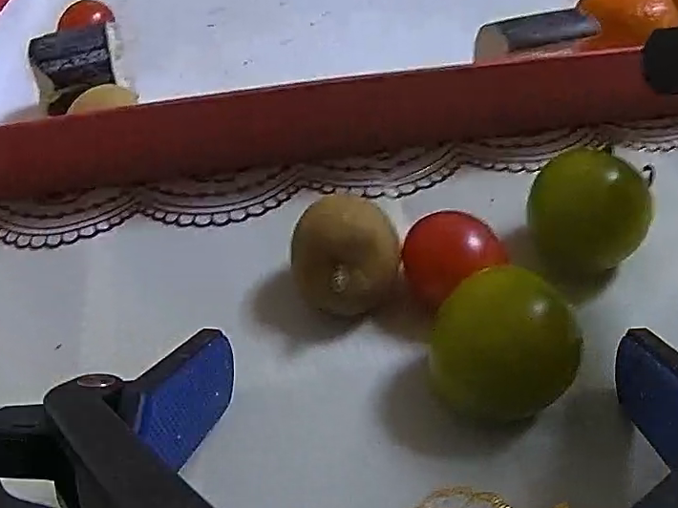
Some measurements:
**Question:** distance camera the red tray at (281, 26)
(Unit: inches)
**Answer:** ~11.9 inches

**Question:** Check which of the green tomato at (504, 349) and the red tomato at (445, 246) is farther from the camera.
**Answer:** the red tomato

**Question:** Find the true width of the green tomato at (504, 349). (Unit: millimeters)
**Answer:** ~33 millimeters

